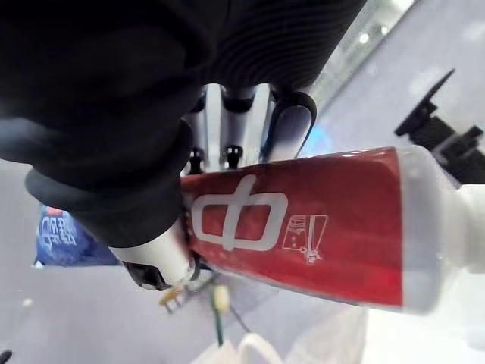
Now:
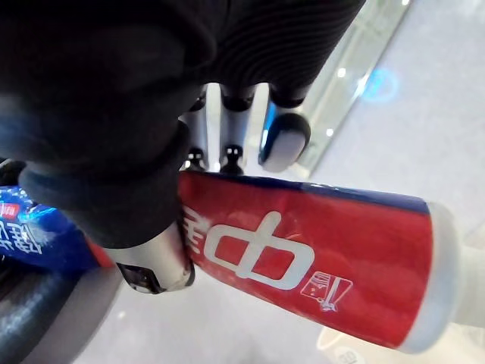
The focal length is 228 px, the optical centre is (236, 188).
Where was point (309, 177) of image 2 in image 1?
hidden
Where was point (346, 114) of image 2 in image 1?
hidden
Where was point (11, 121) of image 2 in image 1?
on the gripper
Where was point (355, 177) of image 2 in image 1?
hidden
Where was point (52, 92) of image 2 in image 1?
on the gripper
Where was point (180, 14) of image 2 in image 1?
on the gripper
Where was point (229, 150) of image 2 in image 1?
on the gripper
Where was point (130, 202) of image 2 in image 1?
on the gripper
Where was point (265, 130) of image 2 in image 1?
on the gripper
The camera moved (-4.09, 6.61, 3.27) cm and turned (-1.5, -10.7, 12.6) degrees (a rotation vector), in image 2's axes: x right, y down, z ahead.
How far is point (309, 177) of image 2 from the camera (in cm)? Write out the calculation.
Match in image 1: hidden, so can't triangulate
Depth by eye ≈ 58.4 cm
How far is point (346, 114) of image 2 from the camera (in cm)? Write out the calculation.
Match in image 1: hidden, so can't triangulate
Depth by eye ≈ 48.5 cm
